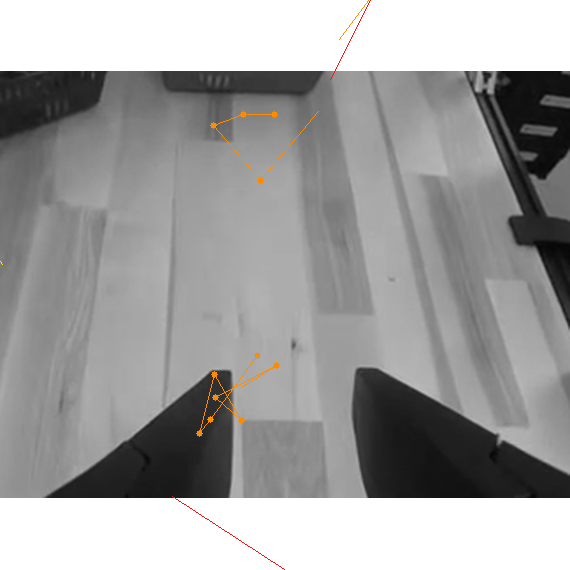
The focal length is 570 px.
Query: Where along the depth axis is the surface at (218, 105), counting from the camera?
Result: 0.465 m
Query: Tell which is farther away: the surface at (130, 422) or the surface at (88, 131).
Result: the surface at (88, 131)
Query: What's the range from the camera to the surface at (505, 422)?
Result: 0.350 m
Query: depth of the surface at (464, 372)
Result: 0.364 m
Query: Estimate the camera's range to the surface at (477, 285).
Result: 0.409 m
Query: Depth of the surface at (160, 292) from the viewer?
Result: 0.350 m
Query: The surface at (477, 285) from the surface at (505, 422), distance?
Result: 0.102 m
